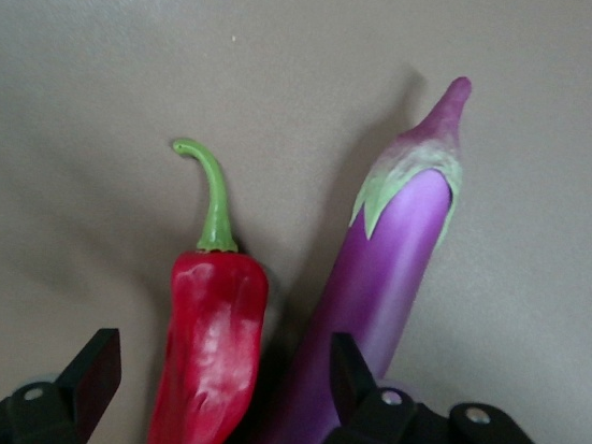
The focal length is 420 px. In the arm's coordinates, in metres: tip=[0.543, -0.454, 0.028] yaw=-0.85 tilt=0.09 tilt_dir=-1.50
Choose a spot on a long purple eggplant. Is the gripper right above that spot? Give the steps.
Long purple eggplant: at (406, 198)
Spot straight below the gripper: (225, 361)
Offset right in the image ≈ 0.068 m
Offset up in the image ≈ 0.064 m
Image right, in the arm's axes = (cos(yaw), sin(yaw)) = (cos(-0.85), sin(-0.85)) = (0.660, -0.751)
Image up, in the arm's axes = (-sin(yaw), cos(yaw)) = (0.751, 0.660)
Move = offset right × image right + offset up × image up = 0.068 × (0.660, -0.751) + 0.064 × (0.751, 0.660) = (0.093, -0.009) m
New position = tip + move = (0.543, -0.454) + (0.093, -0.009) = (0.636, -0.463) m
Length of the move = √(0.093² + (-0.009)²) = 0.093 m
Lined up (within 0.02 m)? 0.093 ≥ 0.02, so no
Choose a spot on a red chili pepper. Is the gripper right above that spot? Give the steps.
Red chili pepper: at (218, 284)
Spot straight below the gripper: (225, 361)
Offset right in the image ≈ -0.002 m
Offset up in the image ≈ 0.035 m
Image right, in the arm's axes = (cos(yaw), sin(yaw)) = (cos(-0.85), sin(-0.85)) = (0.660, -0.751)
Image up, in the arm's axes = (-sin(yaw), cos(yaw)) = (0.751, 0.660)
Move = offset right × image right + offset up × image up = -0.002 × (0.660, -0.751) + 0.035 × (0.751, 0.660) = (0.025, 0.025) m
New position = tip + move = (0.543, -0.454) + (0.025, 0.025) = (0.568, -0.429) m
Length of the move = √(0.025² + 0.025²) = 0.035 m
Lined up (within 0.02 m)? 0.035 ≥ 0.02, so no
